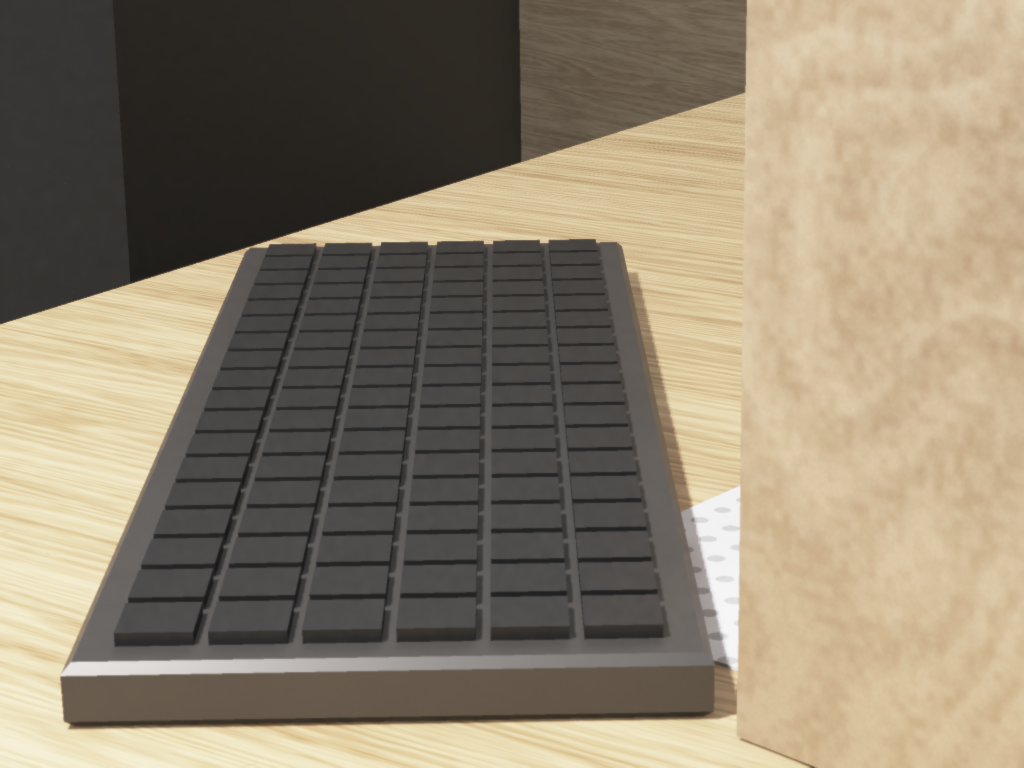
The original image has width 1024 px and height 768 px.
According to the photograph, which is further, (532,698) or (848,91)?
(532,698)

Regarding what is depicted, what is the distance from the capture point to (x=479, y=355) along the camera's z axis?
0.66 meters

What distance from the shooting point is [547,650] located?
0.47 m

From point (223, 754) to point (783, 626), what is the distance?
4.40 inches

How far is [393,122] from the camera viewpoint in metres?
4.44

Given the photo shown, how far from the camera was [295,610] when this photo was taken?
0.49 m

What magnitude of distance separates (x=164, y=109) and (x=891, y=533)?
12.410ft

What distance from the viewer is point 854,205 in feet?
1.35

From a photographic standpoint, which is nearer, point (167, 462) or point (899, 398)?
point (899, 398)

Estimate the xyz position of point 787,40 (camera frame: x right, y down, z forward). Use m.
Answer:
(0.049, -0.061, 0.414)

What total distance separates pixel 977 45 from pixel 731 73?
3828 mm

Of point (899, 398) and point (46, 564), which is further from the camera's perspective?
point (46, 564)

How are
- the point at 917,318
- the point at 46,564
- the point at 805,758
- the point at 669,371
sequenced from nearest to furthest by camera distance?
the point at 917,318 < the point at 805,758 < the point at 46,564 < the point at 669,371

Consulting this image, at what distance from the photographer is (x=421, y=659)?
1.530 ft

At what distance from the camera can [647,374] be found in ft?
2.15

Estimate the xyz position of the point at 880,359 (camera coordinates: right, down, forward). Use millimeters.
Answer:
(65, -4, 414)

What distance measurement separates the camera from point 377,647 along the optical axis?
47.1cm

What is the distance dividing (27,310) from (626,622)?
124.7cm

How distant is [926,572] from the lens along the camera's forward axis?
0.42 m

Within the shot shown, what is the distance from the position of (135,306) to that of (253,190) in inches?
138.24

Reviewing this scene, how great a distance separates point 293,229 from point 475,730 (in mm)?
3913

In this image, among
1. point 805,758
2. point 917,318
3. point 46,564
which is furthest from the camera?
point 46,564

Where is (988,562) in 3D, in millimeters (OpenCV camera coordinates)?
(83, 31, 407)
